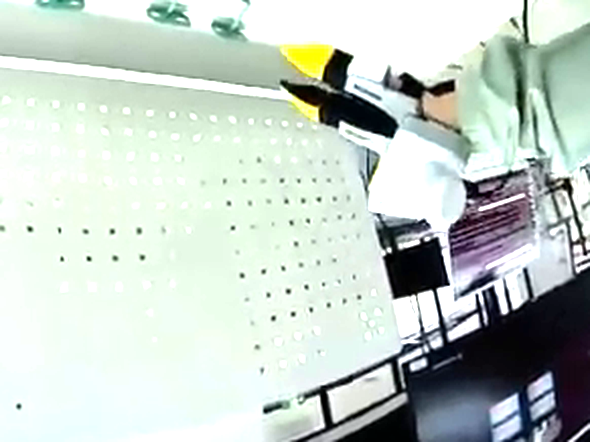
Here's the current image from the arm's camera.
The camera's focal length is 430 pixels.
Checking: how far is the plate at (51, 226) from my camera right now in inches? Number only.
13.0
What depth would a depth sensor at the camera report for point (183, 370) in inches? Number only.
14.5
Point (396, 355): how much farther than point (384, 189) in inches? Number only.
170.3
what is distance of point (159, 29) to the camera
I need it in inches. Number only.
14.2
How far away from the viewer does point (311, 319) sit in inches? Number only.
18.5
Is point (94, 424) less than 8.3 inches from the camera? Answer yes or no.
no
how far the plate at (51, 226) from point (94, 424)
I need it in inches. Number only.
7.0
